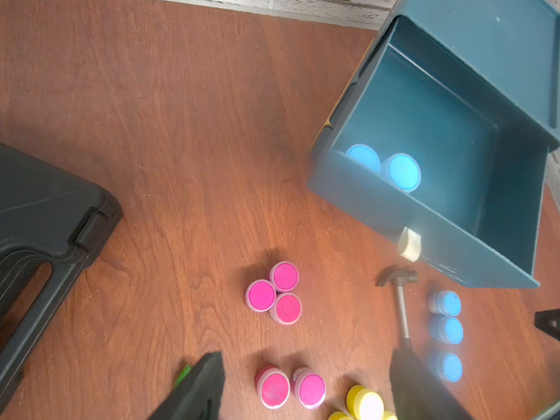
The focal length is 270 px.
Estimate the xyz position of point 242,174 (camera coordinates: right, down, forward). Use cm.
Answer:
(-5.0, -4.5, 37.6)

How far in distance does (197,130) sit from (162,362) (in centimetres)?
26.5

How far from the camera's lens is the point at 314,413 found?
31.5 centimetres

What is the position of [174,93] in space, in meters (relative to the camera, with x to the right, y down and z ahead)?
(-0.143, -0.151, 0.387)

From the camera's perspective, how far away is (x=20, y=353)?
249 mm

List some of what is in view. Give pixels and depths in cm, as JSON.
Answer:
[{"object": "black plastic case", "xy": [8, 251], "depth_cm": 24.8}]

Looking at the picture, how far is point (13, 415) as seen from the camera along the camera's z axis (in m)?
0.269

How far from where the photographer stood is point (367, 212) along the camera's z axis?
0.211 metres

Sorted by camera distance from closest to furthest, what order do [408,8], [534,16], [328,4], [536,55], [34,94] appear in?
[408,8], [536,55], [534,16], [34,94], [328,4]

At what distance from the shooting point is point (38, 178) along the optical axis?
265mm

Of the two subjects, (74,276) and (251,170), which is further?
(251,170)

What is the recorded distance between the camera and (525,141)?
0.246 m

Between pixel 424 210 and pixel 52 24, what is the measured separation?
49.6 cm

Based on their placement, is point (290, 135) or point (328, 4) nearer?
point (290, 135)

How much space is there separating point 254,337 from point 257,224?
0.129m

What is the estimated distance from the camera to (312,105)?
434 mm

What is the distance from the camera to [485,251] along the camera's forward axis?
174 mm

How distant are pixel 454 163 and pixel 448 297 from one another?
0.641ft
